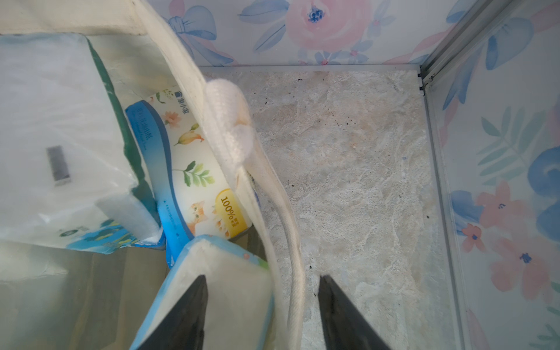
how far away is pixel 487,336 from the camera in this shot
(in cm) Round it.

30 cm

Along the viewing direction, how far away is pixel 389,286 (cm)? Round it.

32 cm

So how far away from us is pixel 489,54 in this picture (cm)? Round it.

30 cm

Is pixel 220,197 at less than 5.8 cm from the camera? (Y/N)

N

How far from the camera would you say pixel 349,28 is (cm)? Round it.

36 cm

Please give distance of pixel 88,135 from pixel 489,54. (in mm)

505 mm

